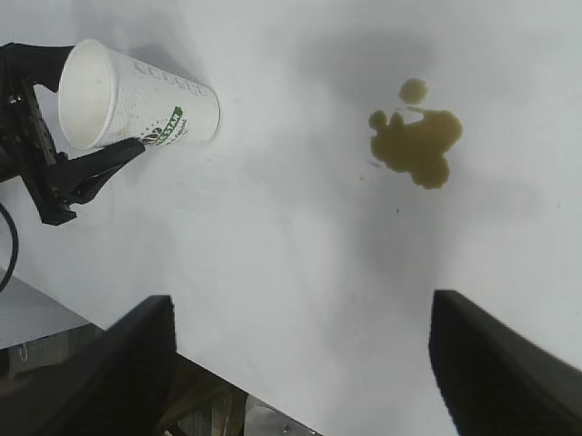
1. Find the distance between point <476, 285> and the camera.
307 millimeters
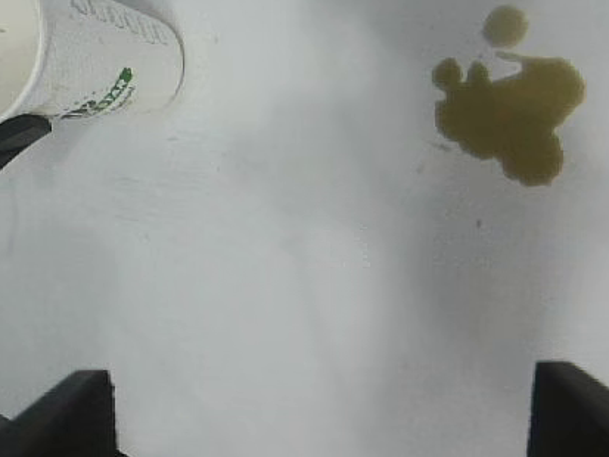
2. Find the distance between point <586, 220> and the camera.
309 millimeters
